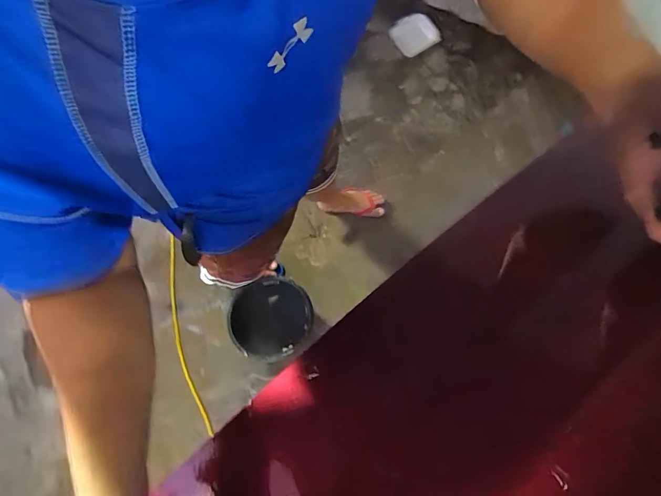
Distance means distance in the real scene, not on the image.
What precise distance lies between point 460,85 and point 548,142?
0.428 m

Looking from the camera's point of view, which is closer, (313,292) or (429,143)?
(313,292)

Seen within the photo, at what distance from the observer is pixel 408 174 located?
1.542 metres

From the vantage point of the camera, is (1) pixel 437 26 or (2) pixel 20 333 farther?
(1) pixel 437 26

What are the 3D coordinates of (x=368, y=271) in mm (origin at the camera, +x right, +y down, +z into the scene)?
(146, 93, 1494)

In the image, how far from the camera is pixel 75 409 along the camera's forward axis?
0.320 m

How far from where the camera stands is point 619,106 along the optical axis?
303 millimetres

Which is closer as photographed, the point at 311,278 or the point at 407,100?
the point at 311,278

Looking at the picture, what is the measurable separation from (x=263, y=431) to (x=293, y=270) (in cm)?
105.6

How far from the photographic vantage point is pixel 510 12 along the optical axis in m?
0.359

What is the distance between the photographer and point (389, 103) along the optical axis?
1.569 m

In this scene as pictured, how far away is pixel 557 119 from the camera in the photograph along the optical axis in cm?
157.0

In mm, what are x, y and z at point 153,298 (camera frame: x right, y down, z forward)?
(-664, 190, 1441)

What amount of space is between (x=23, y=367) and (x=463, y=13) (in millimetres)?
2157

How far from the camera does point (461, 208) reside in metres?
1.525

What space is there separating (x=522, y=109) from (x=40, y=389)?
2060 mm

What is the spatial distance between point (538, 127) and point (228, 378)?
1552 mm

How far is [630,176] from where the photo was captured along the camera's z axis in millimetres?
289

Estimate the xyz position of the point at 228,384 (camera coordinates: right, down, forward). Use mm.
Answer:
(-358, 480, 1354)

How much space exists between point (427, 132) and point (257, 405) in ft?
4.701

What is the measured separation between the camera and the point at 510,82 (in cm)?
161.1
